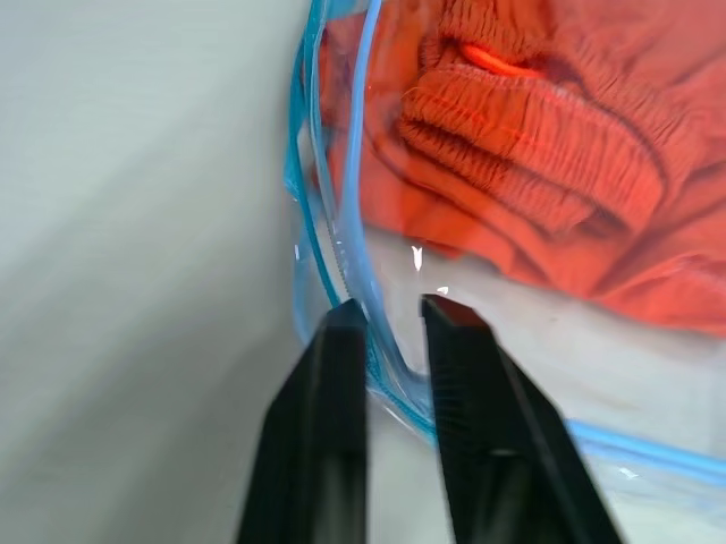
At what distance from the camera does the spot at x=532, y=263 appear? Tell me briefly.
The distance from the camera to the spot at x=532, y=263 is 0.138 meters.
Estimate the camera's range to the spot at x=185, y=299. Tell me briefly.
From the lens, the spot at x=185, y=299 is about 0.122 meters away.
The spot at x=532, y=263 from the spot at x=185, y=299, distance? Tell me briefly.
The Euclidean distance from the spot at x=532, y=263 to the spot at x=185, y=299 measures 0.102 meters.
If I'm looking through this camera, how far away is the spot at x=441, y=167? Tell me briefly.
The z-distance from the camera to the spot at x=441, y=167 is 0.134 meters.
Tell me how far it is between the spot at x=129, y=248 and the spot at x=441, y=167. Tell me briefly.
The estimated distance from the spot at x=441, y=167 to the spot at x=129, y=248 is 0.092 meters.
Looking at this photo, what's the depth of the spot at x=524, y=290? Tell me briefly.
Relative to the camera, the spot at x=524, y=290 sits at a depth of 0.140 meters.
